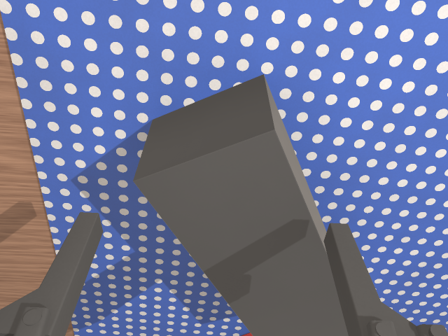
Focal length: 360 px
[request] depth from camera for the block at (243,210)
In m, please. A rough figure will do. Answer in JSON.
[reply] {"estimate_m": 0.15}
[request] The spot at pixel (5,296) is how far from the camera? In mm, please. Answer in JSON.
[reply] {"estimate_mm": 270}
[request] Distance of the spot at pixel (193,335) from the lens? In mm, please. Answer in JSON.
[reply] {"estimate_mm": 298}
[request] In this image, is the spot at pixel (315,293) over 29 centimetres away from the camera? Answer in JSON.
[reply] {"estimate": false}
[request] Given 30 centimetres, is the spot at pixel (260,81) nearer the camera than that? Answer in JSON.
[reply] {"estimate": true}
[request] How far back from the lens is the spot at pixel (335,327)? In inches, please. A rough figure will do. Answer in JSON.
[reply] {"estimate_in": 8}
